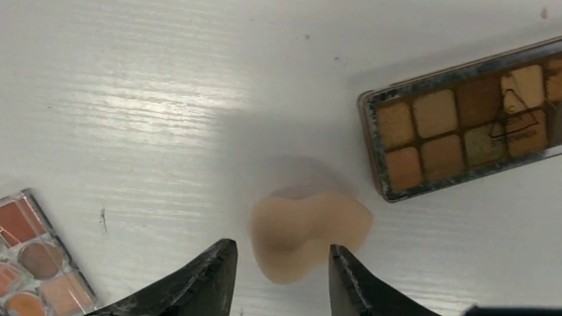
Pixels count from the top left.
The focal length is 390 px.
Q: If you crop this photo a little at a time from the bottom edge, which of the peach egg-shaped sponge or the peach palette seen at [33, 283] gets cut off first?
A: the peach palette
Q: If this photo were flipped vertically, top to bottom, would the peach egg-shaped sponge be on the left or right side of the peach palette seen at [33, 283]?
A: right
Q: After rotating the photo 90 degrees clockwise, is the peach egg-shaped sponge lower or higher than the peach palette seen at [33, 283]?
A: lower
